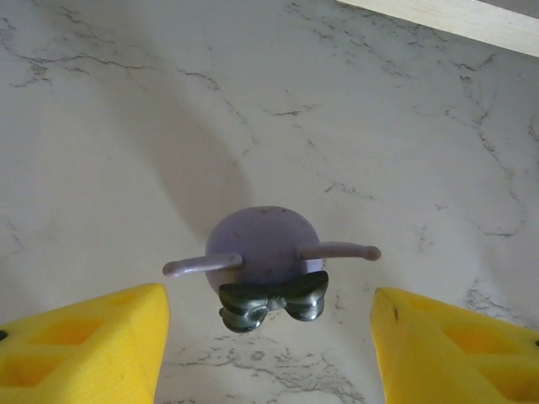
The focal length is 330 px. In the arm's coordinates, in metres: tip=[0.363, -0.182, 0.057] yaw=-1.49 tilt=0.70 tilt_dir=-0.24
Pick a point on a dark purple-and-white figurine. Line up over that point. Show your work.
Dark purple-and-white figurine: at (263, 261)
Spot straight below the gripper: (271, 303)
Gap right in the picture ≈ -0.004 m
Gap up in the picture ≈ 0.012 m
Picture right, in the arm's axes = (cos(yaw), sin(yaw)) = (cos(-1.49), sin(-1.49)) = (0.081, -0.997)
Picture up, in the arm's axes = (-sin(yaw), cos(yaw)) = (0.997, 0.081)
Move = gap right × picture right + gap up × picture up = -0.004 × (0.081, -0.997) + 0.012 × (0.997, 0.081) = (0.012, 0.005) m
Target = tip + move = (0.363, -0.182) + (0.012, 0.005) = (0.375, -0.177) m
Length of the move = √(0.012² + 0.005²) = 0.013 m
Lined up before moving (within 0.02 m)? 0.013 < 0.02, so yes
